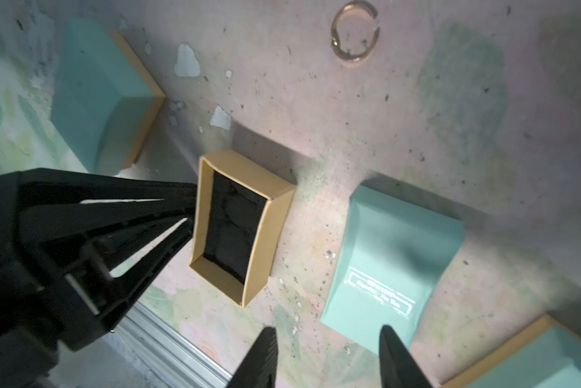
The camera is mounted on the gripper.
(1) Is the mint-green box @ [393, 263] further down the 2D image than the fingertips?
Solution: no
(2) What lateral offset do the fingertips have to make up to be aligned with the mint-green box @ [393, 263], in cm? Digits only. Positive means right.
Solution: +3.3
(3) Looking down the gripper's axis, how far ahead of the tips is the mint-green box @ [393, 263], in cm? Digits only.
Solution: 3.0
